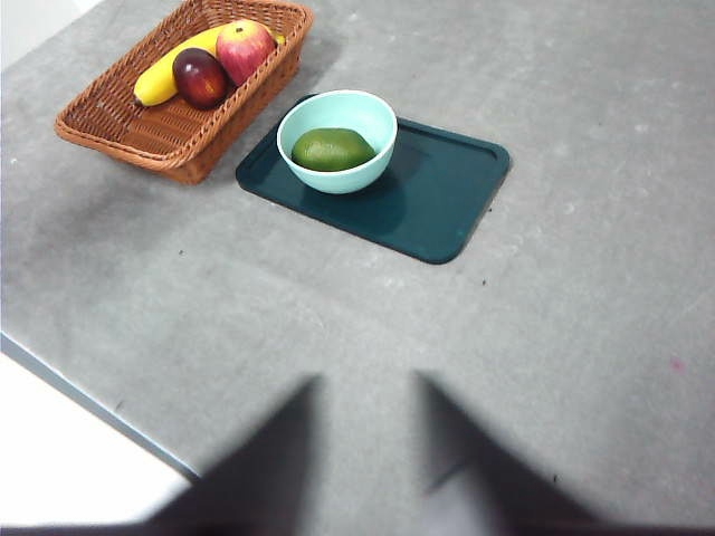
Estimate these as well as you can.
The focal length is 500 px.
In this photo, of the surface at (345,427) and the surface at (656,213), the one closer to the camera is the surface at (345,427).
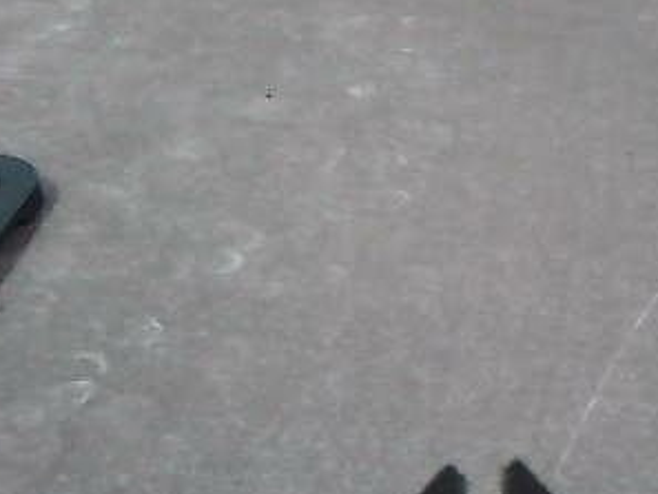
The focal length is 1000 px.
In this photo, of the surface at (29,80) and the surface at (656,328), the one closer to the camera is the surface at (656,328).
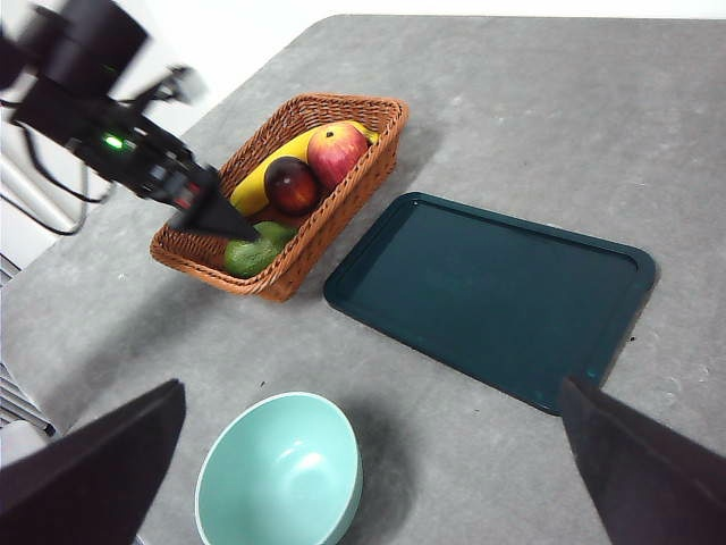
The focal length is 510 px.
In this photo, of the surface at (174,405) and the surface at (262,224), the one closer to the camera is the surface at (174,405).
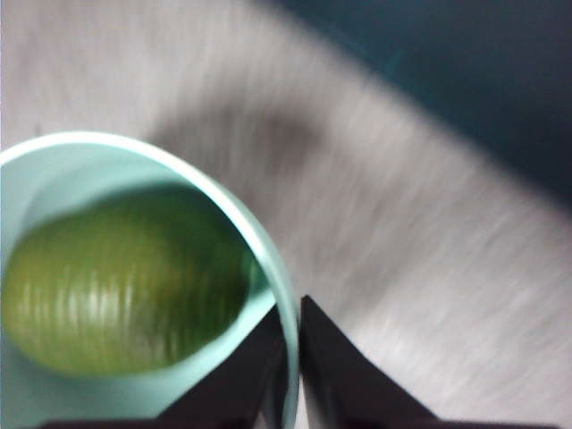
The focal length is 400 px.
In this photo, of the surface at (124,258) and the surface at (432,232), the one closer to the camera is the surface at (124,258).
